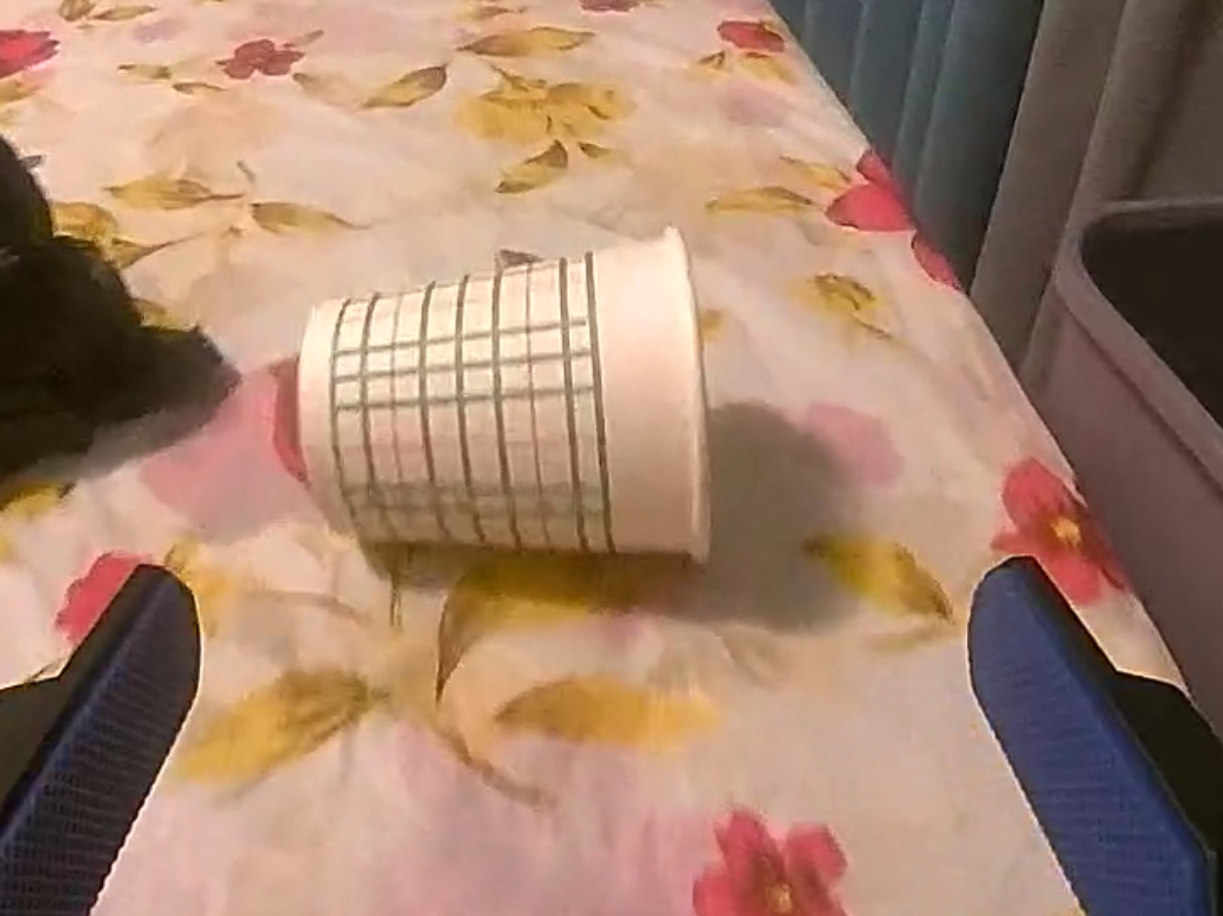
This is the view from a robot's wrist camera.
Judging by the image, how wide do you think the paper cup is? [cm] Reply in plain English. The paper cup is approximately 7.9 centimetres in width.
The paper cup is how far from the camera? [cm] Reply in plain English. Looking through the camera, the paper cup is about 19.4 centimetres away.
